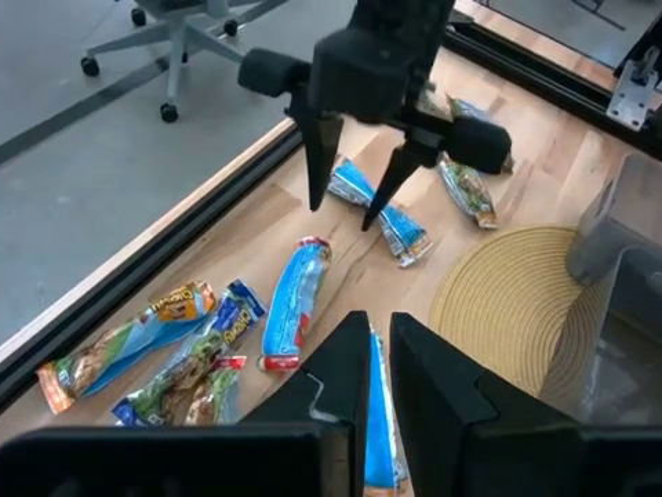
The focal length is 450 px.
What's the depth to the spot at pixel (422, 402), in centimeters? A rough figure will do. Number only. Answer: 7
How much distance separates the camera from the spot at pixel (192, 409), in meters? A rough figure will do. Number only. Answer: 0.30
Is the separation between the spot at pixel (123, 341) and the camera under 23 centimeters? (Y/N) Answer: N
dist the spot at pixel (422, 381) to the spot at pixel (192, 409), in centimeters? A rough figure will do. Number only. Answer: 27
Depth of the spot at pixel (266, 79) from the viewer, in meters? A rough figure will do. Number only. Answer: 0.30
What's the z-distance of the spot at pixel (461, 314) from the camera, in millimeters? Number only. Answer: 412
